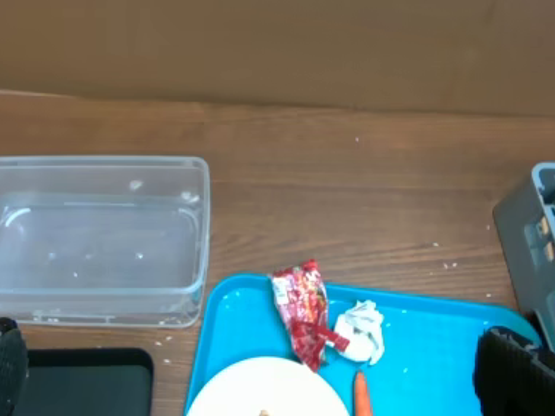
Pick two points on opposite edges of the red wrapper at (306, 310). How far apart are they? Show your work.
True size ≈ 10.7 cm
Endpoints: (290, 268), (323, 352)
Size in pixels = √((323 - 290)² + (352 - 268)²) = 90 px
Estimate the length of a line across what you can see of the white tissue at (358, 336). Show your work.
True size ≈ 6.7 cm
Endpoints: (357, 303), (360, 361)
Size in pixels = √((360 - 357)² + (361 - 303)²) = 58 px
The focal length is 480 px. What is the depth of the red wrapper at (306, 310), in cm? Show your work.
Depth = focal length · true size / size in pixels = 480 · 10.7 / 90 = 57.1 cm
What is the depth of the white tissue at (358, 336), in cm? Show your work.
Depth = focal length · true size / size in pixels = 480 · 6.7 / 58 = 55.4 cm
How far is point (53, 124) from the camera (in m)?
0.788
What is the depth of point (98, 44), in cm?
74.0
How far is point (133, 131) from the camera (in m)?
0.780
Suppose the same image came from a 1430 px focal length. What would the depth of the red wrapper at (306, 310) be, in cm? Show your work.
Depth = focal length · true size / size in pixels = 1430 · 10.7 / 90 = 170.0 cm
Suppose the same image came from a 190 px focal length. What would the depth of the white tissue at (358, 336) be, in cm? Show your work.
Depth = focal length · true size / size in pixels = 190 · 6.7 / 58 = 21.9 cm
